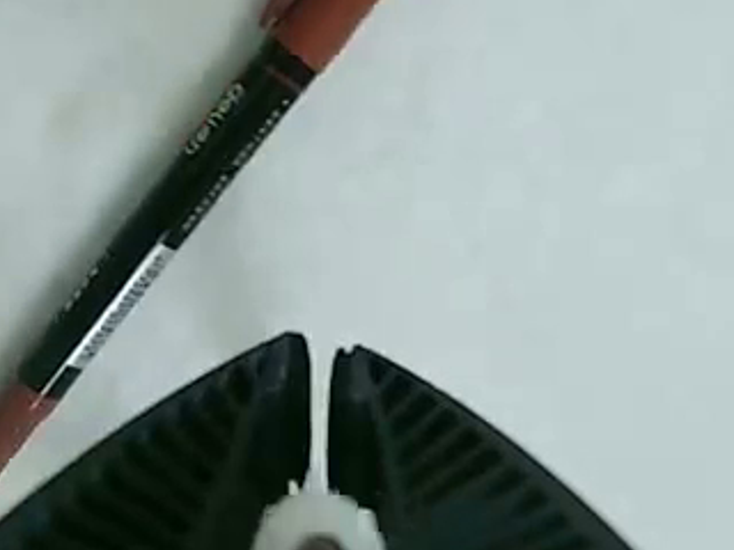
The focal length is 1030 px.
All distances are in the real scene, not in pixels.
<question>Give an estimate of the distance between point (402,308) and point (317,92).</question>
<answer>5.0 cm</answer>
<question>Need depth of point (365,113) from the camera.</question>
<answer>20.1 cm</answer>
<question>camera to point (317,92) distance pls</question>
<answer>19.7 cm</answer>
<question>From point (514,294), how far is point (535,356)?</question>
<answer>1.6 cm</answer>
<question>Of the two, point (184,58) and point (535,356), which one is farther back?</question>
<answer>point (535,356)</answer>
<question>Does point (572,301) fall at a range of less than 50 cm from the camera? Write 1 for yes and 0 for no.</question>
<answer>1</answer>
